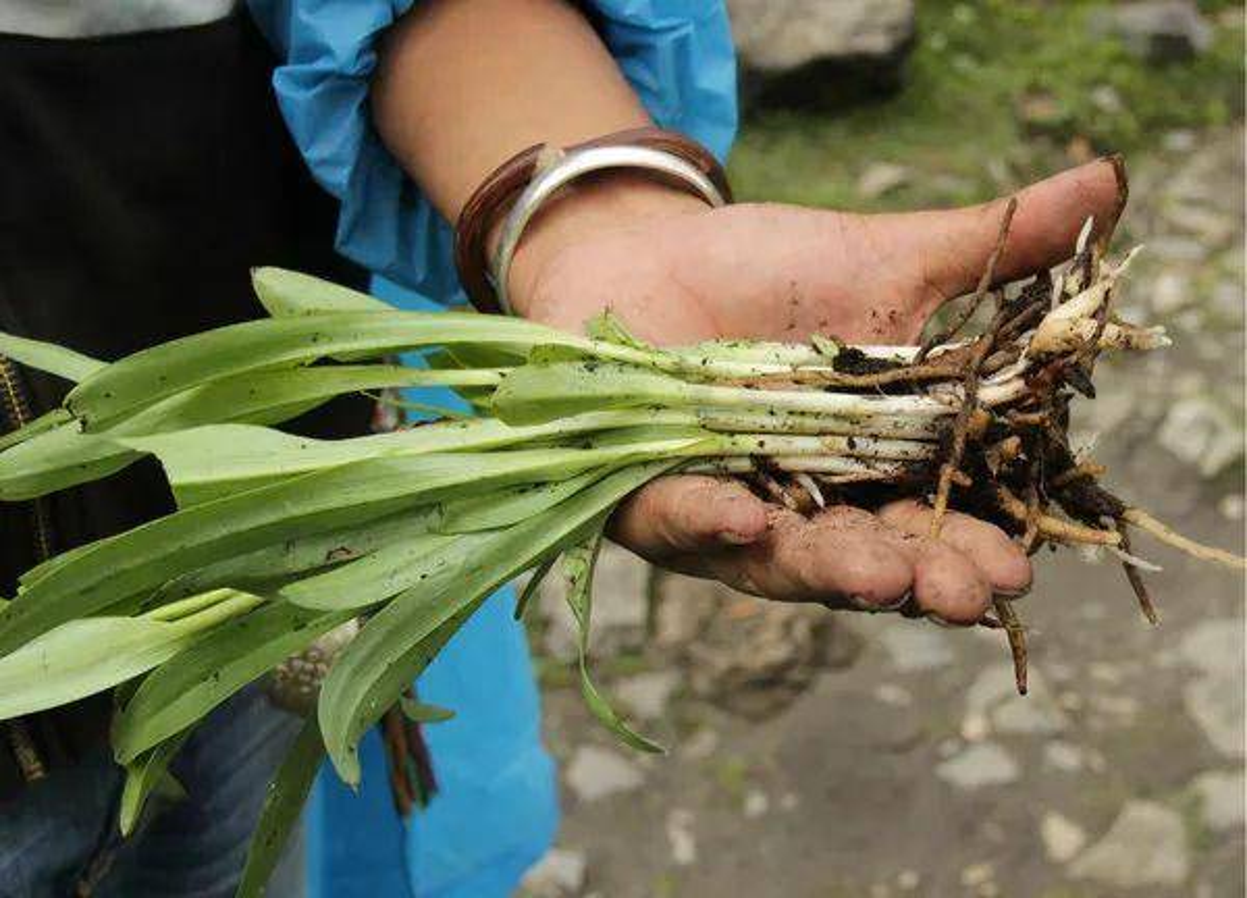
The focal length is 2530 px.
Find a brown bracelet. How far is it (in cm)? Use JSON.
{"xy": [524, 173], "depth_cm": 78.7}
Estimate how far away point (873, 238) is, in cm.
77.4
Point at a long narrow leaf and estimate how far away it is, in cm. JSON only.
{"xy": [300, 454], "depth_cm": 70.8}
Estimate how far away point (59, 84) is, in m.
0.739
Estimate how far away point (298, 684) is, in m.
0.837
